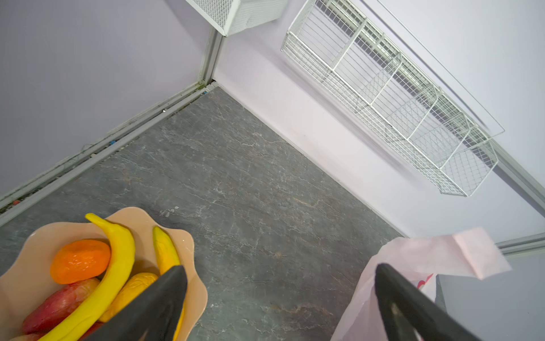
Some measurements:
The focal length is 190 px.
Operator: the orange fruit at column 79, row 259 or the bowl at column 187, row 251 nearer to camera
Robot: the orange fruit
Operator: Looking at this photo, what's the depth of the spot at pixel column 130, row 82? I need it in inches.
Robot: about 16.7 inches
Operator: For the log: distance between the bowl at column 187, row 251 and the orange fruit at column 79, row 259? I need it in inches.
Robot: about 5.2 inches
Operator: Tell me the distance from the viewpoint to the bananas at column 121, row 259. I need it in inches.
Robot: about 10.9 inches
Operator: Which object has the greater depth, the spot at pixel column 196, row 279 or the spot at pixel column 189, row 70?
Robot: the spot at pixel column 189, row 70
